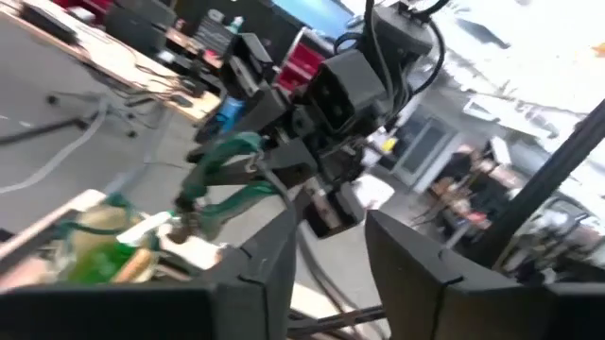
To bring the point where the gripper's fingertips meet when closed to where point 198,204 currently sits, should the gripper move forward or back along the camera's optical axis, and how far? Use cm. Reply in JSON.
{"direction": "forward", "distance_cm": 11.5}

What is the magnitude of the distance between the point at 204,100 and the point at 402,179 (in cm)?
432.2

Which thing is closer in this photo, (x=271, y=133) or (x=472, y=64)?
(x=271, y=133)

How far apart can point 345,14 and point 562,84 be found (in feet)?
9.948

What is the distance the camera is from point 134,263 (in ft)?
1.470

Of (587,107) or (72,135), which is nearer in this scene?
(72,135)

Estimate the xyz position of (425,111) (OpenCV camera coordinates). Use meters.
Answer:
(2.081, -1.048, 5.253)

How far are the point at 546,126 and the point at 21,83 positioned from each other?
6.174 m

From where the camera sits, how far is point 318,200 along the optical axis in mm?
258

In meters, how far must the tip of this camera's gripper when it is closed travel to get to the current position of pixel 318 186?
0.145

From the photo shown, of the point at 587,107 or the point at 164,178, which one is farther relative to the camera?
the point at 587,107

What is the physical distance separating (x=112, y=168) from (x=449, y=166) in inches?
196.89

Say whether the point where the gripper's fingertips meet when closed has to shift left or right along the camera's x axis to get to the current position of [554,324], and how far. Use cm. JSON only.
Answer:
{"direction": "right", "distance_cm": 2.0}

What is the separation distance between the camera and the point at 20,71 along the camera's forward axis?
2626 millimetres

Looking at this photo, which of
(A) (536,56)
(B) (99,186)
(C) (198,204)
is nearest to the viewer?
(C) (198,204)

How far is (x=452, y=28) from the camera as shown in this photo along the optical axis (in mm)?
4030

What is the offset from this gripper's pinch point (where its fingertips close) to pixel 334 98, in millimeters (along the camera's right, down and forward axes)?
(12, -75, 122)

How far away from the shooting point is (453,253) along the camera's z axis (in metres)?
0.071

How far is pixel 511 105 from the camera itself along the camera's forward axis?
180.99 inches

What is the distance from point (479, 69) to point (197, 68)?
13.526ft

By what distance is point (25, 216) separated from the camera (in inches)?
60.05

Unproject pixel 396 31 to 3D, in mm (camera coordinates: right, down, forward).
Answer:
(75, -115, 248)

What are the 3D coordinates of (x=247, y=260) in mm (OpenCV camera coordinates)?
(-13, 20, 69)

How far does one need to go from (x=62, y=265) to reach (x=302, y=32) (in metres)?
4.433

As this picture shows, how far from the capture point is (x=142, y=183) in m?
2.274

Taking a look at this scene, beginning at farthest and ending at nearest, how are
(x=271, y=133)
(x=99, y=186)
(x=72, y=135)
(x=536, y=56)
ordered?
(x=536, y=56) > (x=72, y=135) > (x=99, y=186) > (x=271, y=133)

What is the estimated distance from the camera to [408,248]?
2.91 inches
